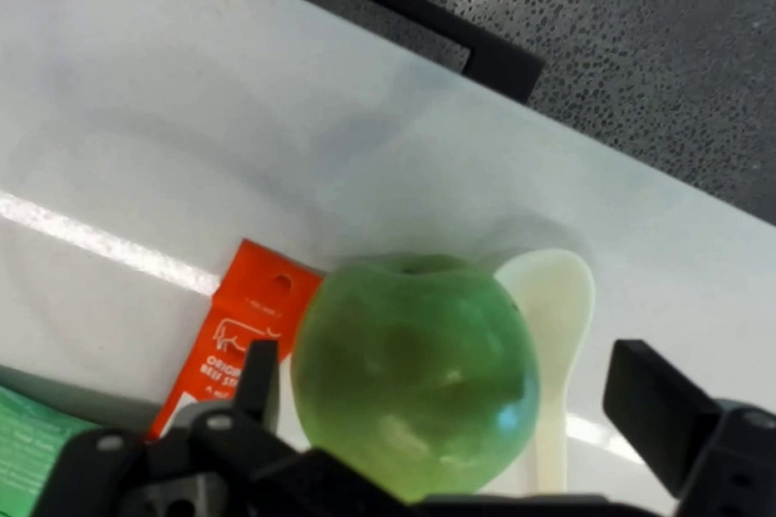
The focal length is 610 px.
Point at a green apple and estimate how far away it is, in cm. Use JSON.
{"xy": [416, 385], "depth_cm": 14.5}
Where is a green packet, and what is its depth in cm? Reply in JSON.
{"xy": [21, 430], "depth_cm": 20.2}
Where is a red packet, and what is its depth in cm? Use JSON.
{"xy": [268, 285], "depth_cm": 19.6}
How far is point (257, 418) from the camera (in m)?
0.126
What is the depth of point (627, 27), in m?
0.947
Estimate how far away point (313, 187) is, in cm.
19.1
